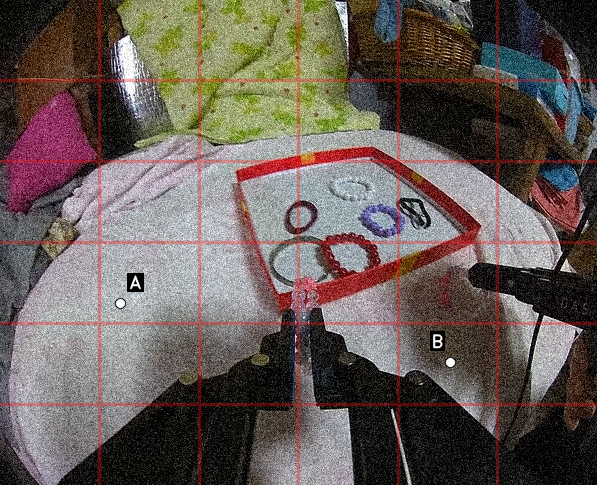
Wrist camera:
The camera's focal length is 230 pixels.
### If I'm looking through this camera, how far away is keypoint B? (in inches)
5.8 inches

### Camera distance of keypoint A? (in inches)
8.3 inches

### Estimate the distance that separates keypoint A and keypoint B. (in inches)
13.7 inches

